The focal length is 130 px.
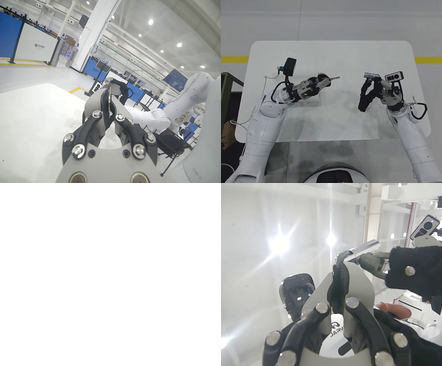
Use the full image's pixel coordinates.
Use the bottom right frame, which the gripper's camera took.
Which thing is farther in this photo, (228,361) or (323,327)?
(228,361)

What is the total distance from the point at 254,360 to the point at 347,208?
5849mm

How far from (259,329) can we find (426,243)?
4617 mm

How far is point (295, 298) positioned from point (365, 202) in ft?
17.631

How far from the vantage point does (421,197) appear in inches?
172.00

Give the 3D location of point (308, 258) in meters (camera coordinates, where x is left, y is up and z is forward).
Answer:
(0.746, 0.513, 4.310)

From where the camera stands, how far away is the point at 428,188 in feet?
13.784

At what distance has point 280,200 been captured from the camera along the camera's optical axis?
370.6cm

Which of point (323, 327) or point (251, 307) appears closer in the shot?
point (323, 327)

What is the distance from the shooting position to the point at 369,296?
9.6 centimetres

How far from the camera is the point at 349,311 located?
8.2 centimetres

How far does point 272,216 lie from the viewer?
3695mm

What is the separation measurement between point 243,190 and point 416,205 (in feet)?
22.082

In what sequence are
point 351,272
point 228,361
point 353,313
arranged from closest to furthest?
point 353,313, point 351,272, point 228,361

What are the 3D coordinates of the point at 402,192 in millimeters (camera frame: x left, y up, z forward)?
(-2722, 3130, 4661)

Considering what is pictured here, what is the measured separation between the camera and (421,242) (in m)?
0.231

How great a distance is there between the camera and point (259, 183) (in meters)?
3.345
